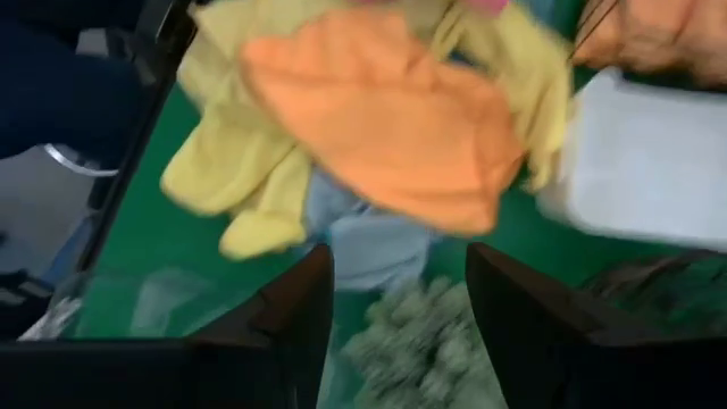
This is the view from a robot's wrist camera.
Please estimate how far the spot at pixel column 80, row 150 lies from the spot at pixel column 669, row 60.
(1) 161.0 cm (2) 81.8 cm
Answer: 2
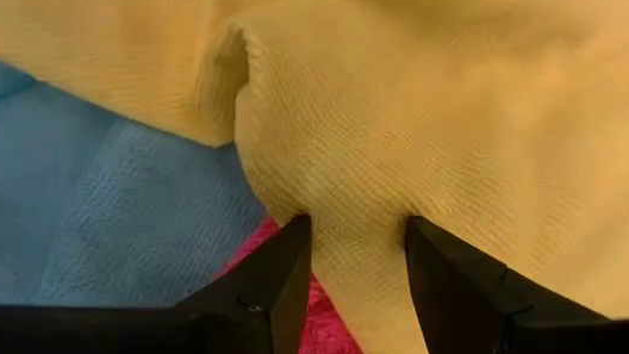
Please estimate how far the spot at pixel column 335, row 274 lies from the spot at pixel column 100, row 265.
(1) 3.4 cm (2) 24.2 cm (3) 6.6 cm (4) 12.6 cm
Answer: 3
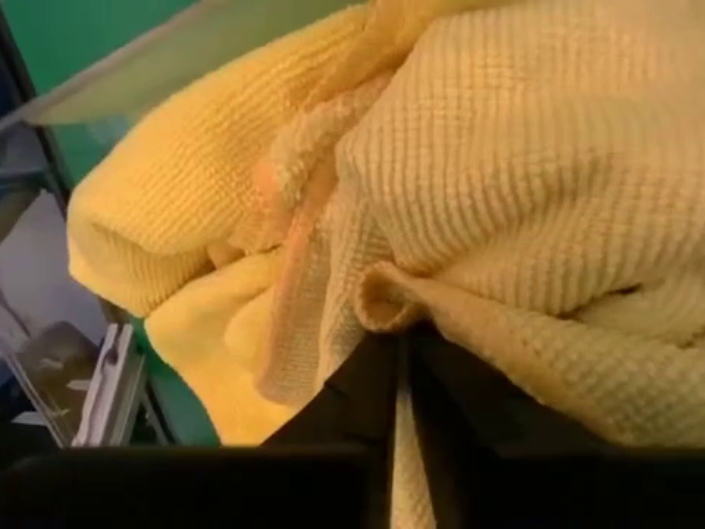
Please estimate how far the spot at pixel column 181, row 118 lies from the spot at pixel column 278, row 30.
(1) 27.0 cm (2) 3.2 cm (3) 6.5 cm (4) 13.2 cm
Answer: 3
